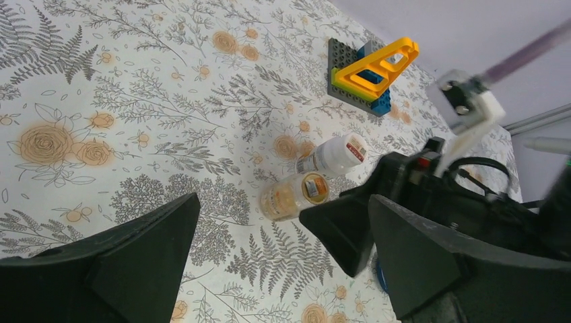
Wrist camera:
How far is the white bottle @ 339,154 beyond where the jaws currently end, along the gripper axis? I need it in mm. Digits only. 152
How far is the pill bottle @ 300,192 beyond where the jaws currently end, along the gripper axis? I need it in mm. Digits only. 95
how much do we shift the wrist sideways to center the fingers on the white bottle @ 339,154
I need it in mm. Digits only. Positive means left. -66
